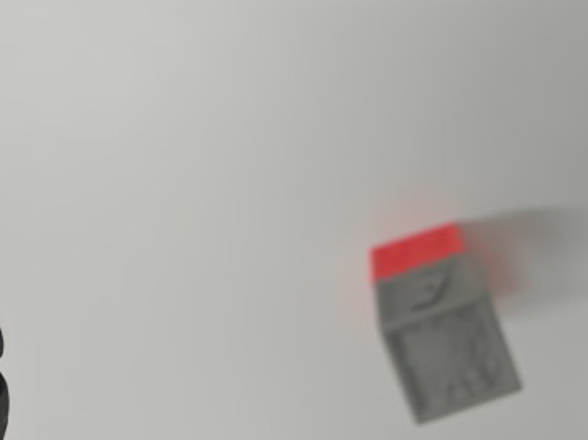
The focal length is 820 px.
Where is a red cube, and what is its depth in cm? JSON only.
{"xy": [421, 256], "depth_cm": 45.6}
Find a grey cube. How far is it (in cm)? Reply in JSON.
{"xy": [453, 352], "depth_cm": 38.8}
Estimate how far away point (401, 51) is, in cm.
46.2
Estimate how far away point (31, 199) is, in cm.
48.0
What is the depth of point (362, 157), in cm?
47.5
